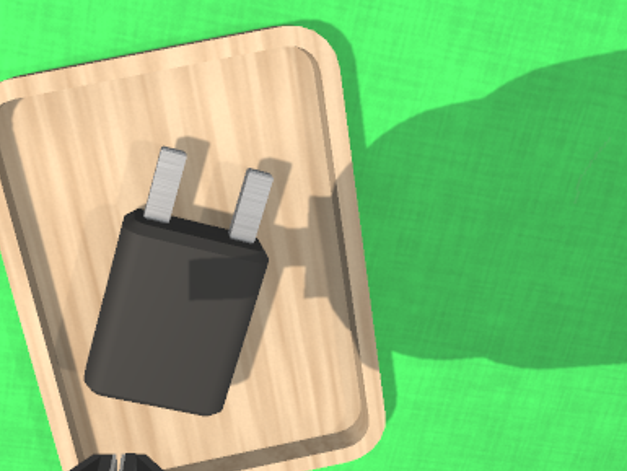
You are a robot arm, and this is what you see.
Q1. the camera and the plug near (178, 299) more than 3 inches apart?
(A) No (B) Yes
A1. B

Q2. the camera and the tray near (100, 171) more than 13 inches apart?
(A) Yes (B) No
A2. B

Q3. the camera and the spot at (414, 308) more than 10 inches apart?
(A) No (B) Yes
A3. A

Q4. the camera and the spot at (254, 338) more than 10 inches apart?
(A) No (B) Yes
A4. A

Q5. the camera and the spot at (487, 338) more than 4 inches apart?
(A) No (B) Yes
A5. B

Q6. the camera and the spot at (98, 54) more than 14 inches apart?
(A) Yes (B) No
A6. B

